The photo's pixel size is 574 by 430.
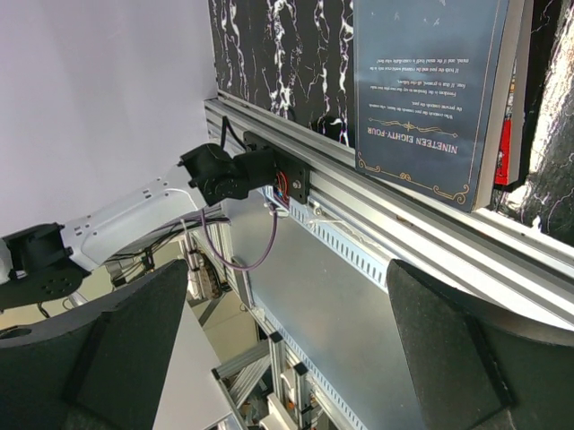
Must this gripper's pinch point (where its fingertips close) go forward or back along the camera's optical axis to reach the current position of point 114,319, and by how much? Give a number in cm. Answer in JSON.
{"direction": "back", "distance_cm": 6.2}

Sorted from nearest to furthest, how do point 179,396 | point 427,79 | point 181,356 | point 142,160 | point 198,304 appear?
point 427,79 → point 142,160 → point 179,396 → point 181,356 → point 198,304

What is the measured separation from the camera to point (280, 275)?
29.37 inches

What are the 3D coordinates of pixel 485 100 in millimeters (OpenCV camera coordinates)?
(136, -83, 243)

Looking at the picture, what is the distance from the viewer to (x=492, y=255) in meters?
0.32

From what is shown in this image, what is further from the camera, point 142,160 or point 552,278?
point 142,160

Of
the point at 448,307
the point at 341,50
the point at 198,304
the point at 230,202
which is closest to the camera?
the point at 448,307

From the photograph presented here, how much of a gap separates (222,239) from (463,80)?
0.87 meters

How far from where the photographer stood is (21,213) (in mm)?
695

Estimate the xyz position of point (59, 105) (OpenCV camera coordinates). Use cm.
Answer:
(-43.2, -21.3, 64.9)

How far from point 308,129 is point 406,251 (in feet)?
0.71

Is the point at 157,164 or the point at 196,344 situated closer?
the point at 157,164

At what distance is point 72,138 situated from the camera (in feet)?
2.25

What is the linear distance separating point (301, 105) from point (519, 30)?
296 millimetres

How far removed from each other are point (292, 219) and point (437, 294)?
1.710 ft

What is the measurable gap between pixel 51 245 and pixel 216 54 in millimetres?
442

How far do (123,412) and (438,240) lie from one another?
1.106 feet

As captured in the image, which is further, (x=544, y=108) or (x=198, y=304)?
(x=198, y=304)

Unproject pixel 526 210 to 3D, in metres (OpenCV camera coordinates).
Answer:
(0.190, -0.006, 0.279)

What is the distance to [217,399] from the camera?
2244 mm

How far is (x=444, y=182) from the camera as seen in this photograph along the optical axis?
0.29 m

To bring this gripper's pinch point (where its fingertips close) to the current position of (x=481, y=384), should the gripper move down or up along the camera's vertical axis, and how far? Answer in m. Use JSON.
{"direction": "down", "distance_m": 0.017}

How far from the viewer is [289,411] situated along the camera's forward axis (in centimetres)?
95.6

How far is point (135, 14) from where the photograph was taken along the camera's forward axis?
0.65 metres

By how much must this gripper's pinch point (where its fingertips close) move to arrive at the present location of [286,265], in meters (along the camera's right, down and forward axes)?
(-0.006, 0.074, 0.554)

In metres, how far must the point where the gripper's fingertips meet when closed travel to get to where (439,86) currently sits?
0.21

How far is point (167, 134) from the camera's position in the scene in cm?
78.8
